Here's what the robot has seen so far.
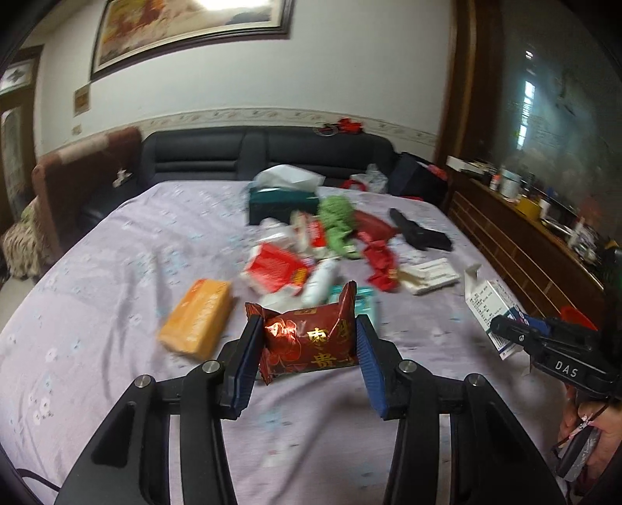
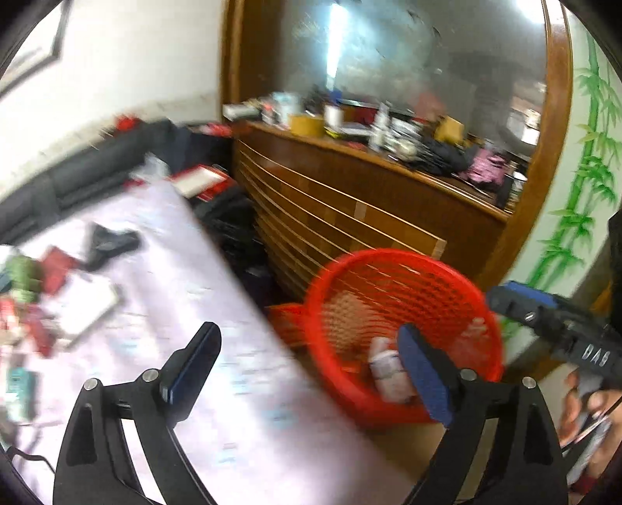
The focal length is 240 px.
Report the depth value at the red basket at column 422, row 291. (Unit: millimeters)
293 mm

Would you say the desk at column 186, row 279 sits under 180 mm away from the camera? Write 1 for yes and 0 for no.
0

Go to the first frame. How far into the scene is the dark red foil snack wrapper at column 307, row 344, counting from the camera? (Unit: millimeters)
112 mm

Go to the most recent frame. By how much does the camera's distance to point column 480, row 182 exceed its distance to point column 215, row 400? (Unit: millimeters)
204 mm

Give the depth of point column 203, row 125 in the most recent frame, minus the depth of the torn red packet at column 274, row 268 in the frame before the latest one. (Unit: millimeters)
784 mm

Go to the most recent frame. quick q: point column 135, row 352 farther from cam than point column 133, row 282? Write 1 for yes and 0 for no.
0

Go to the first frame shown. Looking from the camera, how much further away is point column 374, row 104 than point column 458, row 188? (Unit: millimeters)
337 mm

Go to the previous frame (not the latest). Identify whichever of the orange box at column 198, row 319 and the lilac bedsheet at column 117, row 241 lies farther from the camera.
the lilac bedsheet

